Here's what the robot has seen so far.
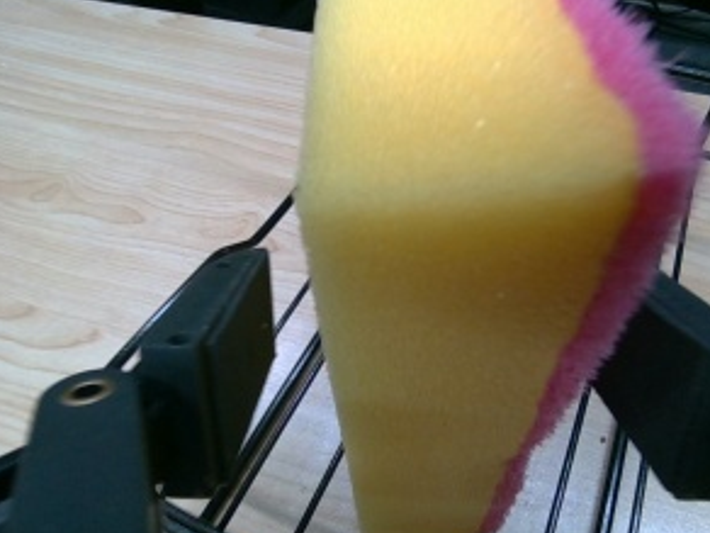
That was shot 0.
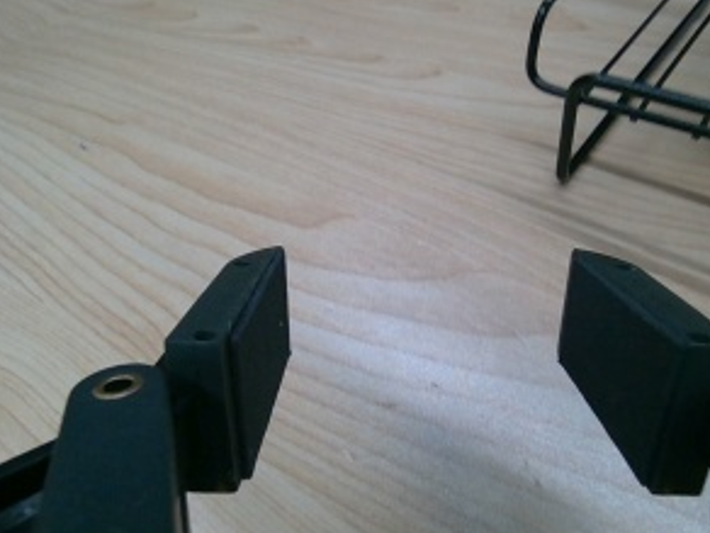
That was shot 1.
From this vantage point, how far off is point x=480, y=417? roughly 13.8 centimeters
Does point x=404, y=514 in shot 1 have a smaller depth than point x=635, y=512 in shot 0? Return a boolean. true
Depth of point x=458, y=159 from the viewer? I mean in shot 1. roughly 20.3 centimeters
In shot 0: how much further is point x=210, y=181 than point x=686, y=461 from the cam roughly 18.6 centimeters
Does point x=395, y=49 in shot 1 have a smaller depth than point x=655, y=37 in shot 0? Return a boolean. true
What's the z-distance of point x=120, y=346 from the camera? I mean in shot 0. roughly 20.2 centimeters
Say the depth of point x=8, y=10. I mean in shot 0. roughly 39.4 centimeters
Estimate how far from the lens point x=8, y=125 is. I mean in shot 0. roughly 30.3 centimeters
